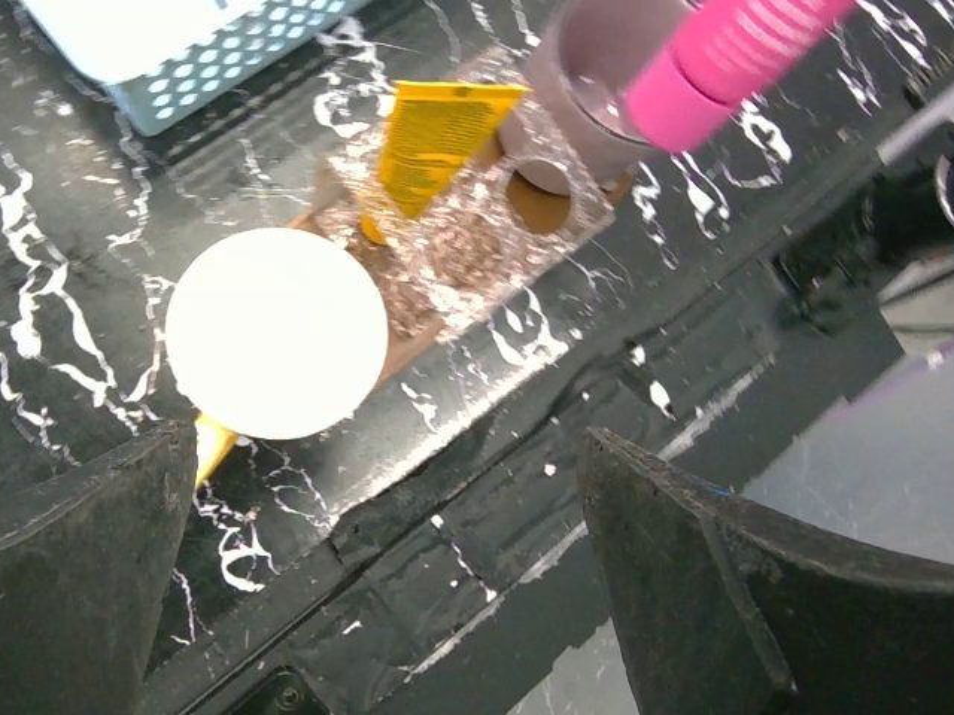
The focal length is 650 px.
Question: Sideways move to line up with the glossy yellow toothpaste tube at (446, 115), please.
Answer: 21 mm right.

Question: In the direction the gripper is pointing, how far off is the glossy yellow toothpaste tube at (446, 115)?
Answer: ~133 mm.

